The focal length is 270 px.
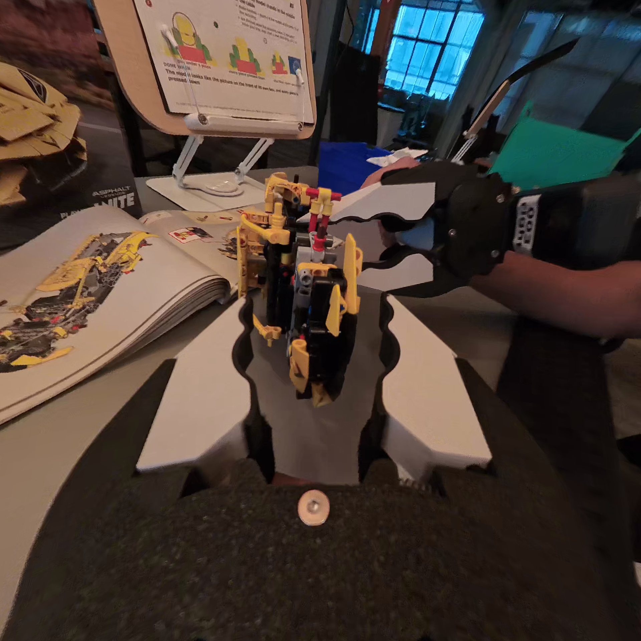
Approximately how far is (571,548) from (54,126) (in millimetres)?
474

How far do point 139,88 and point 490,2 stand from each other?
292.01 inches

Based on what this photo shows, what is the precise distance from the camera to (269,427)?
20.7 centimetres

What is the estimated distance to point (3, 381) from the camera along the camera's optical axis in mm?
192

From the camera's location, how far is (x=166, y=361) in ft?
0.29

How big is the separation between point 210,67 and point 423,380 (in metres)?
0.49

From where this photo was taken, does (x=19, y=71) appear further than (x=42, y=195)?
No

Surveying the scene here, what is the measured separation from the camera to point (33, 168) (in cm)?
28.5

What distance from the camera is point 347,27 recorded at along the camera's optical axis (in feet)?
13.55

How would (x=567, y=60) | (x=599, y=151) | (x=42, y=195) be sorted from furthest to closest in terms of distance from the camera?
(x=567, y=60) > (x=599, y=151) > (x=42, y=195)

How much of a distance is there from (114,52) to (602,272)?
1.995ft

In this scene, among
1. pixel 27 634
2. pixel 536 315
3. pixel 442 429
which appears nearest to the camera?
pixel 27 634

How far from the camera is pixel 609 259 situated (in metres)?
0.13

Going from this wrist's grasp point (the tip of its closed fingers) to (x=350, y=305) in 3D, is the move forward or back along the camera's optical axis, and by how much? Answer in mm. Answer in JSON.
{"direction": "back", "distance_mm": 21}

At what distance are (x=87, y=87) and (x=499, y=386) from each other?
21.78 inches

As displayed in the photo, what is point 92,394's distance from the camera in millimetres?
201

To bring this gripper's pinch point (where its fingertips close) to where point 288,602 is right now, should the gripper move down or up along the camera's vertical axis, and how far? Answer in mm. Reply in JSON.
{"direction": "down", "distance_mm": 56}

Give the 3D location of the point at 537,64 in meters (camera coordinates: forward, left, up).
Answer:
(1.162, -0.937, 1.107)

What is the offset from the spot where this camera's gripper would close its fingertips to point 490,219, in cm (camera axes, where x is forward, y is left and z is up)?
(4.9, -12.8, 6.2)

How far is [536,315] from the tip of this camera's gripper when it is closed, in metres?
0.35

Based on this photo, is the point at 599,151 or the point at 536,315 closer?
the point at 536,315

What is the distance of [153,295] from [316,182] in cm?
60.7

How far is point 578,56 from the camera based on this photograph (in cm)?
456.4

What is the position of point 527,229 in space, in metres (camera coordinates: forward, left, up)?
(0.180, -0.139, 0.061)

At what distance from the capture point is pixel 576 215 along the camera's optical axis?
0.13 m

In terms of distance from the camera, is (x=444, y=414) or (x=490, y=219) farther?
(x=490, y=219)

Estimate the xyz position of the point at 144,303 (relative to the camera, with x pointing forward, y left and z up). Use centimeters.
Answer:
(24.2, 15.9, 1.5)
